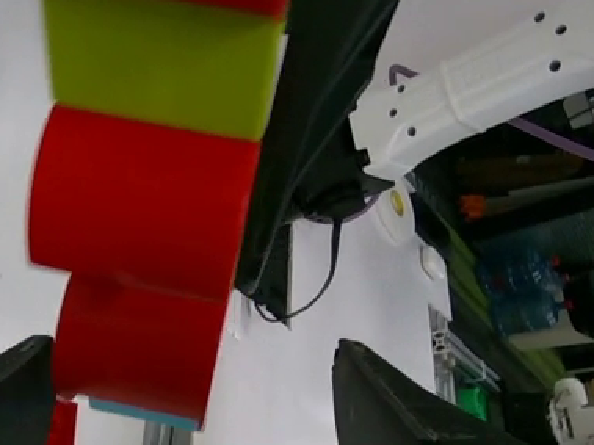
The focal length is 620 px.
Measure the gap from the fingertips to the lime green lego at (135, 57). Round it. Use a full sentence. The separation between the fingertips and the lime green lego at (135, 57) measures 8 cm.
